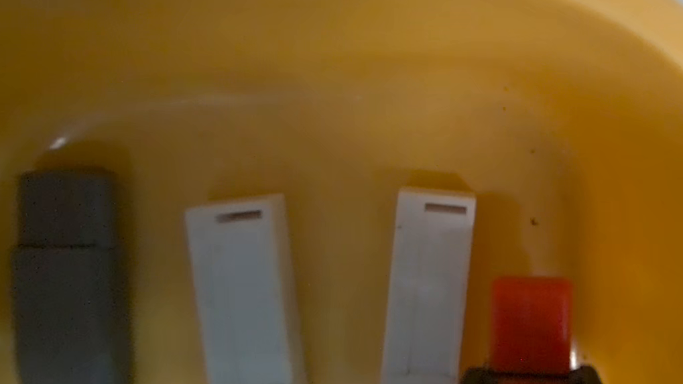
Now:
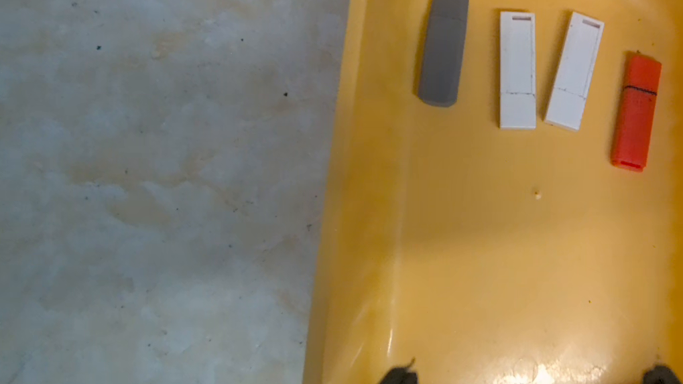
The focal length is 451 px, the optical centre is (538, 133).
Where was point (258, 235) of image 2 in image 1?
out of view
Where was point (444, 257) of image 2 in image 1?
out of view
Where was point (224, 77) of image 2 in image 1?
out of view
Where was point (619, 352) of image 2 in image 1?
out of view
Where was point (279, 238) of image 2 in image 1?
out of view
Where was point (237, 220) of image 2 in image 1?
out of view
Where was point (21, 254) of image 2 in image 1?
out of view
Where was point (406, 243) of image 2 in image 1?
out of view
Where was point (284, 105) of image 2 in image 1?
out of view
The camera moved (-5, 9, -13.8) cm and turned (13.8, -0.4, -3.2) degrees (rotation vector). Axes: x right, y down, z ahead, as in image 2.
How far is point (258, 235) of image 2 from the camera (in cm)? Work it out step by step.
In image 1: out of view, so can't triangulate
Depth: about 20.7 cm
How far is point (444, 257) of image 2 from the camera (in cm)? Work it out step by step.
In image 1: out of view, so can't triangulate
Depth: about 21.5 cm
